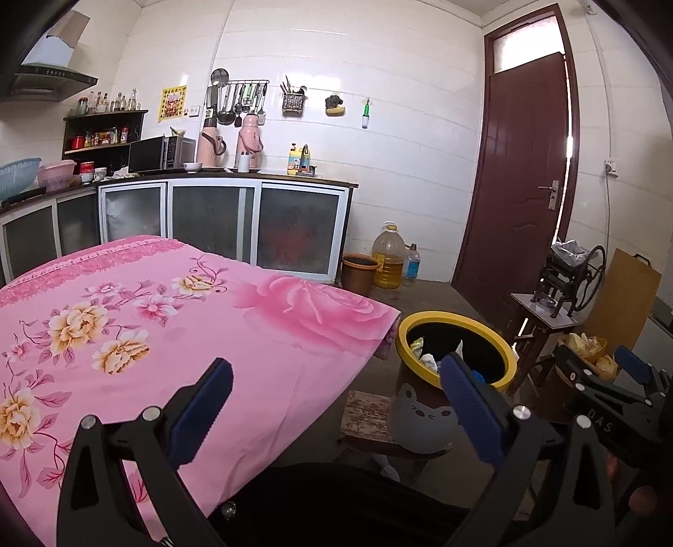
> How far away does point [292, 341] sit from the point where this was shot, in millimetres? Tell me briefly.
From where the picture was taken, point [292, 341] is about 338 mm away.
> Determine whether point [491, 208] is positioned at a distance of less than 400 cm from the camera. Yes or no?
Yes
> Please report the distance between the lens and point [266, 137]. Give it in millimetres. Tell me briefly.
The distance from the camera to point [266, 137] is 1642 mm.
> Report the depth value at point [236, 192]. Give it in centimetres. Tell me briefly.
Point [236, 192] lies at roughly 129.6 cm from the camera.
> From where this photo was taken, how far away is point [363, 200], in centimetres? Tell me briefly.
Point [363, 200] lies at roughly 192.6 cm from the camera.
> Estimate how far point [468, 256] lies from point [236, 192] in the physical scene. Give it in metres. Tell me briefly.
Point [236, 192] and point [468, 256] sit about 1.858 m from each other.
